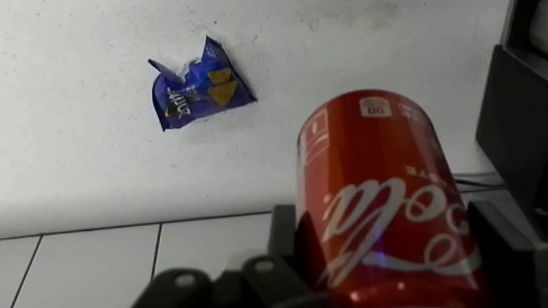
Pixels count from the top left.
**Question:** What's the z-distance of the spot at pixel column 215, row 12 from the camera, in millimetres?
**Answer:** 651

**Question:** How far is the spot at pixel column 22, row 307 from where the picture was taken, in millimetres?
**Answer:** 743

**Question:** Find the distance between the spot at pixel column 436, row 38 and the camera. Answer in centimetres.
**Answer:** 67.6

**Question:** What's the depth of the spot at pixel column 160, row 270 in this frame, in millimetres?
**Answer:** 774

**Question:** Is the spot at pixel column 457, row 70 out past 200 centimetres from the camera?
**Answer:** Nope.

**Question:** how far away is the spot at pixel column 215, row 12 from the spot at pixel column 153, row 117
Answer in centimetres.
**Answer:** 18.4

